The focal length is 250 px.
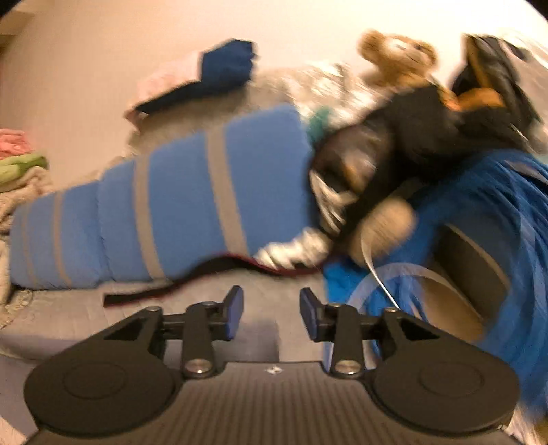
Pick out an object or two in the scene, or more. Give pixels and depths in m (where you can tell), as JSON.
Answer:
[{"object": "black bag", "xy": [496, 75]}, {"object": "dark strap", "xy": [164, 291], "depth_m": 0.520}, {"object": "teddy bear", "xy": [397, 58], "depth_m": 0.544}, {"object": "sheet", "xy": [74, 320], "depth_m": 0.465}]

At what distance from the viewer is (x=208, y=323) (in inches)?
3.10

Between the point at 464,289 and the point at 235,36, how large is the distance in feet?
3.192

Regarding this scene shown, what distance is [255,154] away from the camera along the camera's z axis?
1.727ft

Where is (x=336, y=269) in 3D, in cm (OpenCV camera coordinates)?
(11.1, 6.3, 43.2)

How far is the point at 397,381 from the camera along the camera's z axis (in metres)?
0.048

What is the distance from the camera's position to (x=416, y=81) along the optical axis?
54.3 cm

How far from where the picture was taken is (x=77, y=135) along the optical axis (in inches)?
35.56

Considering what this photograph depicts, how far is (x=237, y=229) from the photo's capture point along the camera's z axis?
0.535m

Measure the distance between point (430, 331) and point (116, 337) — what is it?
0.103 meters

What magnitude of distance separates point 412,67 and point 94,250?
1.089 m

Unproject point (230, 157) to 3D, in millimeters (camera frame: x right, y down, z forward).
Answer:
(-93, -165, 534)

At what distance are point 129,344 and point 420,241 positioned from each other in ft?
1.192

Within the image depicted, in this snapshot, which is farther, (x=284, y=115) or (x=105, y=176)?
(x=105, y=176)

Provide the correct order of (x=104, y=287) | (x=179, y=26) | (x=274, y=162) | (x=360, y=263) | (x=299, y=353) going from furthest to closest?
(x=179, y=26), (x=104, y=287), (x=274, y=162), (x=360, y=263), (x=299, y=353)

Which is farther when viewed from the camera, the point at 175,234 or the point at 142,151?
the point at 142,151

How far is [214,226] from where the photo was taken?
541 millimetres

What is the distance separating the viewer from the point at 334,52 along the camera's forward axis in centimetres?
65.9
